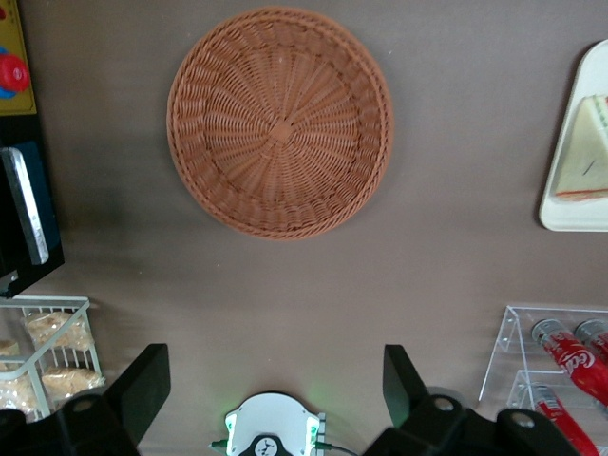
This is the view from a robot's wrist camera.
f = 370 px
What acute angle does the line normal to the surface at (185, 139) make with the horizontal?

35°.

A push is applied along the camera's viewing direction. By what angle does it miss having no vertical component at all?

68°.

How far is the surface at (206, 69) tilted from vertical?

40°.

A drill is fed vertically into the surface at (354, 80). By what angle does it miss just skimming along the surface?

37°.

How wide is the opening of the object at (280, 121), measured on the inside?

10.6 inches.

